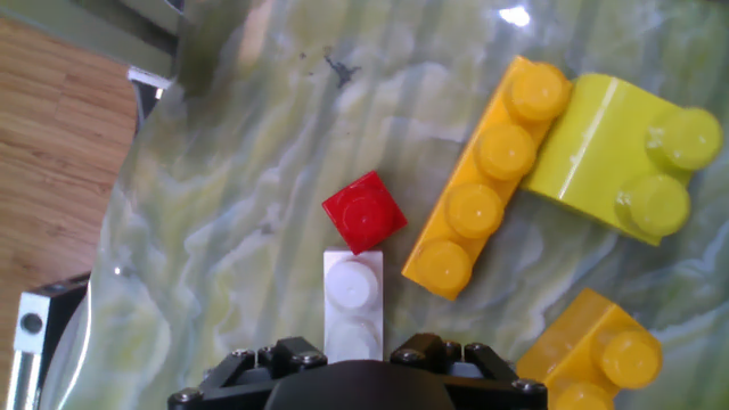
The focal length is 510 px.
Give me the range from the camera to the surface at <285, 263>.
28.9 cm
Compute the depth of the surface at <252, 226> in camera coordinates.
28.8 cm
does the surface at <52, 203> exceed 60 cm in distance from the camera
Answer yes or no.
yes
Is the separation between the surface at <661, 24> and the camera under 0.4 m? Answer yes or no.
yes
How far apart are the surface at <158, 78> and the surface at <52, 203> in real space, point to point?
117.5 cm
